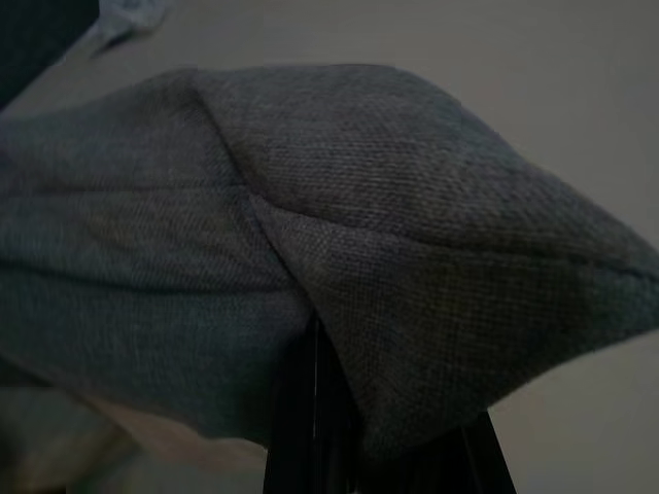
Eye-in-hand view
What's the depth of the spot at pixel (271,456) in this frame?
Approx. 6.2 centimeters.
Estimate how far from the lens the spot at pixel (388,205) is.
Approx. 6.1 centimeters.
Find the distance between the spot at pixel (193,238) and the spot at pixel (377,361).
Approx. 5.0 centimeters.
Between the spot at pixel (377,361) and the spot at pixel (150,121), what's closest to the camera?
The spot at pixel (377,361).
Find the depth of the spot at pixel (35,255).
Approx. 10.3 centimeters.
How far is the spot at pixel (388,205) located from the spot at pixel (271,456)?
Approx. 4.1 centimeters.
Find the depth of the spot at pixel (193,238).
Approx. 9.2 centimeters.
